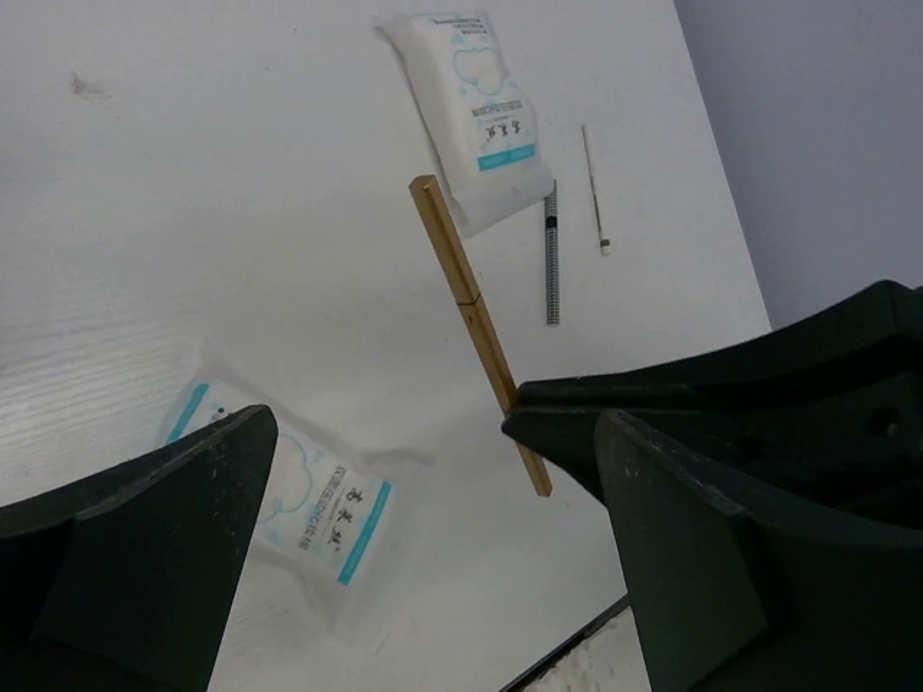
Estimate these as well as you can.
**Question:** For alignment with the gripper, which side of the frame should the thin white stick seen at (603, 241) be shifted toward?
**Answer:** left

**Question:** The wooden stick seen at (424, 188) is fixed in place; which horizontal direction should the thin white stick seen at (603, 241) be shifted to reach it?
**Answer:** left

**Question:** camera-relative depth of the thin white stick seen at (603, 241) versus the wooden stick seen at (424, 188): farther or closer?
**Answer:** farther

